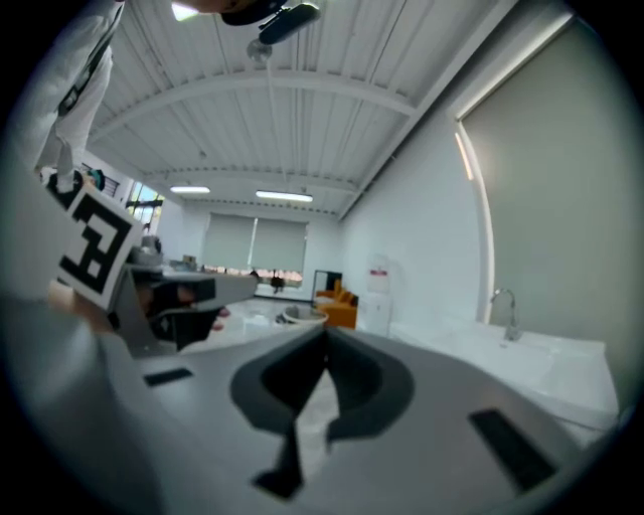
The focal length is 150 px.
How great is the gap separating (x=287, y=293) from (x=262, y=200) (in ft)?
9.403

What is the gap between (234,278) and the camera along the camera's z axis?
14.1cm

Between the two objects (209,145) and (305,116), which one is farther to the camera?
(209,145)

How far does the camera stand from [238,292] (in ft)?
0.466

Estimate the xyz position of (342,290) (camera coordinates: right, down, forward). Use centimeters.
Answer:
(35.7, 76.3, 297.1)

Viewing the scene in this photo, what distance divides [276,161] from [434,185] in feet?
8.191

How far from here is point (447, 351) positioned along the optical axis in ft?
1.376

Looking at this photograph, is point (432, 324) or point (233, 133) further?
point (233, 133)

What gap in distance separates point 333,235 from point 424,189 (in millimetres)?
3466

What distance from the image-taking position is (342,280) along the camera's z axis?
3.925m

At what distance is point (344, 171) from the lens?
8.379ft

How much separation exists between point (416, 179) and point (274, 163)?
236.5 cm

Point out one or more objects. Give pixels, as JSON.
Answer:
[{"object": "faucet", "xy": [513, 330]}]

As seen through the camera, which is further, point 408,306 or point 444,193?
point 408,306

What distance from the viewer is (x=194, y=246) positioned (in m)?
4.070

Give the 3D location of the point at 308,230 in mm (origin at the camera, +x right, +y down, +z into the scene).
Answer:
(-510, -669, 4580)

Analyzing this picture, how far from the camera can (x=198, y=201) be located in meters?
4.196

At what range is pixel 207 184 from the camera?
3.147 metres
